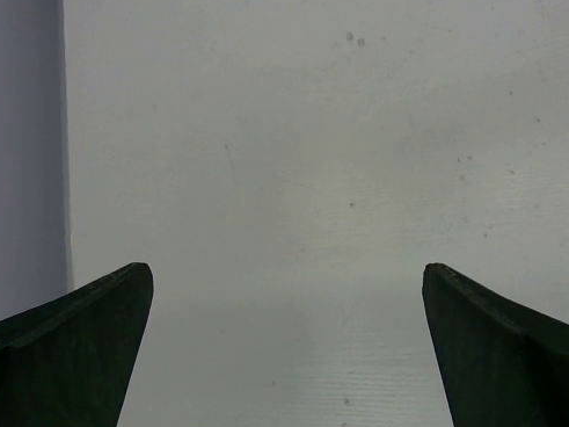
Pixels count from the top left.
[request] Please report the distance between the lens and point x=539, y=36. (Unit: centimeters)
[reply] That's 31.7 cm.
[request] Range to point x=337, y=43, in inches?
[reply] It's roughly 14.6 in from the lens.
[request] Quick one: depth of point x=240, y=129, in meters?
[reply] Estimated at 0.397 m.
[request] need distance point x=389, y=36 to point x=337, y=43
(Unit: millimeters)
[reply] Just about 42 mm.
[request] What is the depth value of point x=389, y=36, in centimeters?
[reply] It's 35.6 cm away.
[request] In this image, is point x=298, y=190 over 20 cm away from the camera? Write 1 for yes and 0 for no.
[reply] 1
